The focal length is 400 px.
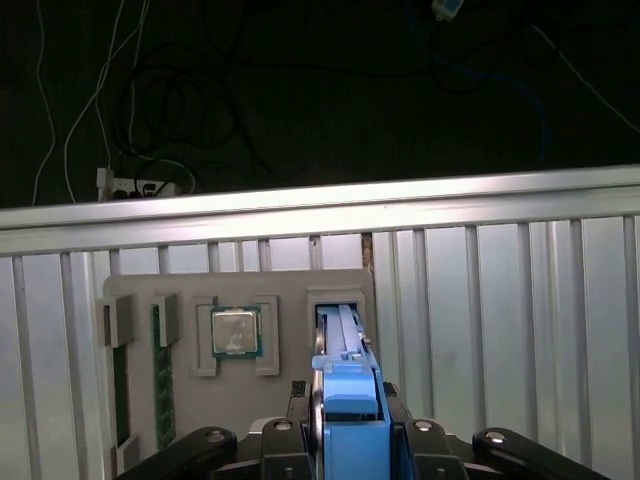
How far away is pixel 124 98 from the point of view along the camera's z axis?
1157 mm

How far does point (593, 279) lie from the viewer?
0.301 meters

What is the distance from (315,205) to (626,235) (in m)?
0.240

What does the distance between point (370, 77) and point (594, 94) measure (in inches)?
25.34

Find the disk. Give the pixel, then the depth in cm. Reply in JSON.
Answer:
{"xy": [342, 336], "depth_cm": 18.4}

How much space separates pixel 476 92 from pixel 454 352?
3.382ft

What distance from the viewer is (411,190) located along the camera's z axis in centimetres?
30.2

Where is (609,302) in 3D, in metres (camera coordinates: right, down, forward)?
(0.223, 0.044, 0.301)

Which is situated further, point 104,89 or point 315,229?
point 104,89

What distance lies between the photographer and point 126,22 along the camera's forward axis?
1152 millimetres

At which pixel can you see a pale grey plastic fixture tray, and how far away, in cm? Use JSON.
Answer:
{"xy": [290, 290], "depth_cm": 29.9}

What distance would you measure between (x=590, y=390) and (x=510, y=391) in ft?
0.203

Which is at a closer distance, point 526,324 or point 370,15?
point 526,324

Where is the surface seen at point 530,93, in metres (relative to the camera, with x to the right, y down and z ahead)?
(0.604, -0.435, 1.123)

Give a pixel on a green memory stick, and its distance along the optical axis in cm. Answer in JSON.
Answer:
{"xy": [157, 370], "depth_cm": 28.1}

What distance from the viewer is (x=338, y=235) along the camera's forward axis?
30.6cm

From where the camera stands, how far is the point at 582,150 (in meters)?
1.127

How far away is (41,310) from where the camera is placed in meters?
0.313

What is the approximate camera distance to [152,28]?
45.17 inches

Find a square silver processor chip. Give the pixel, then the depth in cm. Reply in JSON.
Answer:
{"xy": [236, 332], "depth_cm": 28.9}

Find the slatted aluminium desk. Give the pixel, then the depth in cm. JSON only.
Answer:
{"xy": [501, 330], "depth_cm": 30.4}

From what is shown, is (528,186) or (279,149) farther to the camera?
(279,149)
